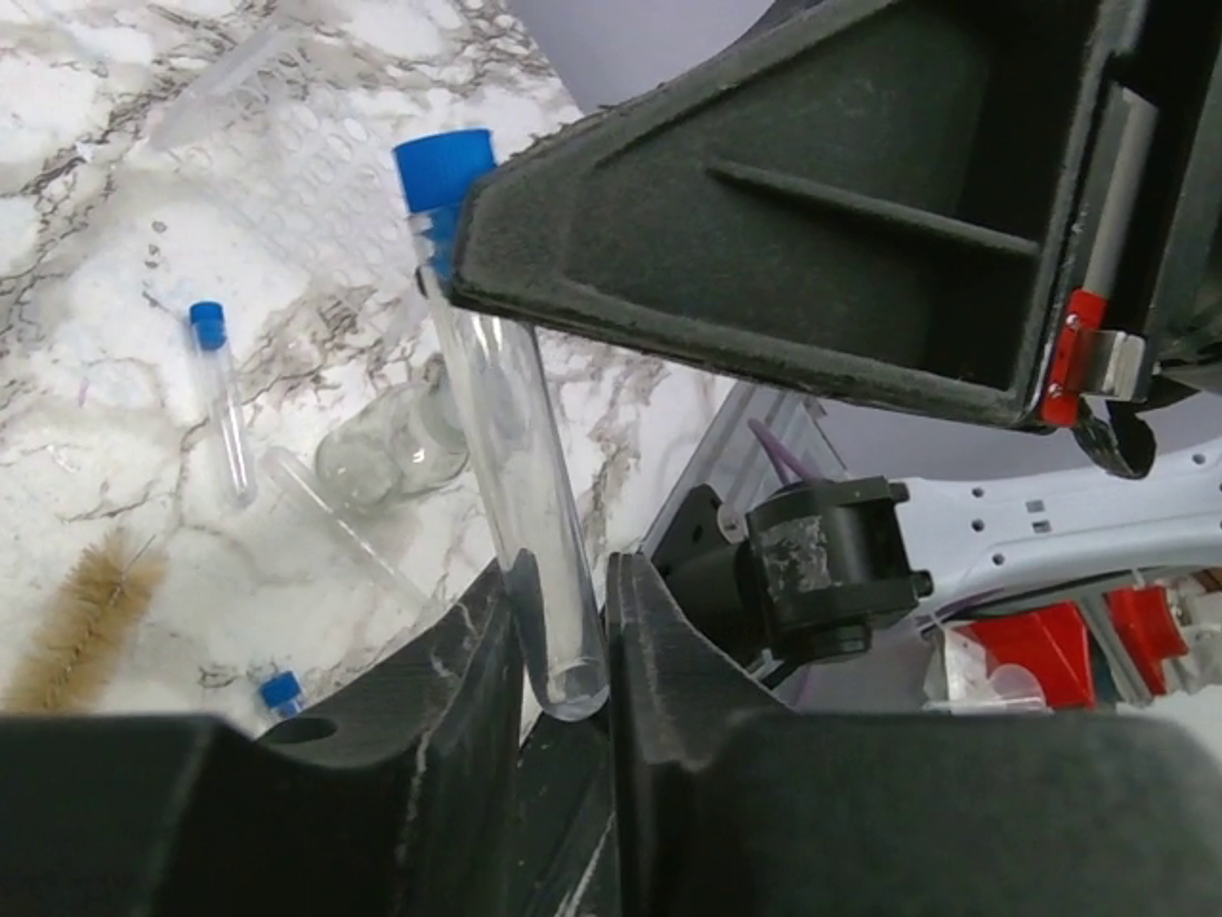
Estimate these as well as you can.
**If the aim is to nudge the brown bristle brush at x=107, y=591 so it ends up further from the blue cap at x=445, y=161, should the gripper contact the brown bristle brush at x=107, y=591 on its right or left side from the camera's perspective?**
right

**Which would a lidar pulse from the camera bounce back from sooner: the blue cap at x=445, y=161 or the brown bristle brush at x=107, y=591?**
the blue cap

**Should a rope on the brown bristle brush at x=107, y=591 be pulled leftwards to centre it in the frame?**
no

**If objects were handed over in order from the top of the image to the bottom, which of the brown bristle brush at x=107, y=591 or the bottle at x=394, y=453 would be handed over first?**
the bottle

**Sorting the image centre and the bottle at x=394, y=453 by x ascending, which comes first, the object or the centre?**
the object

